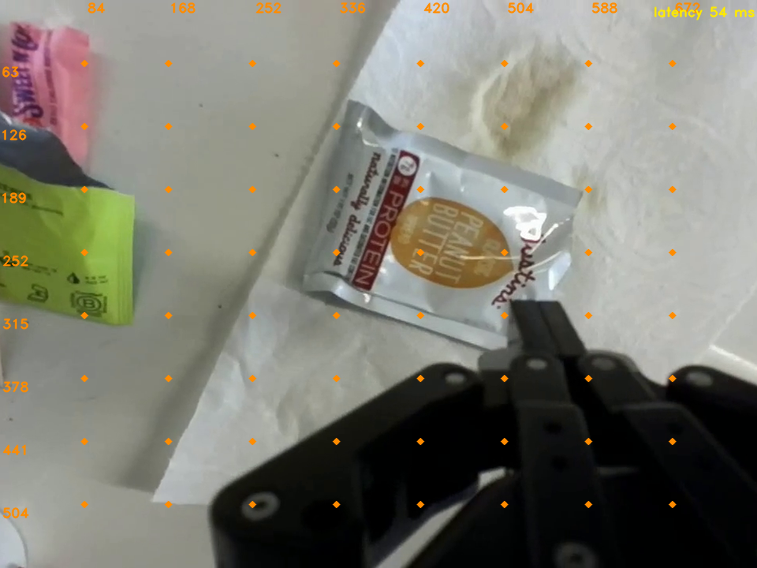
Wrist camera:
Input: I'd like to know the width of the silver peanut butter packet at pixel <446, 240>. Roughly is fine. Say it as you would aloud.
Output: Seven centimetres
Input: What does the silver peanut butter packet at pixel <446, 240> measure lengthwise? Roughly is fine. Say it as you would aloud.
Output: Ten centimetres
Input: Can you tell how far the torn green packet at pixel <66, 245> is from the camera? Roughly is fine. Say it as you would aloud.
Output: Nineteen centimetres
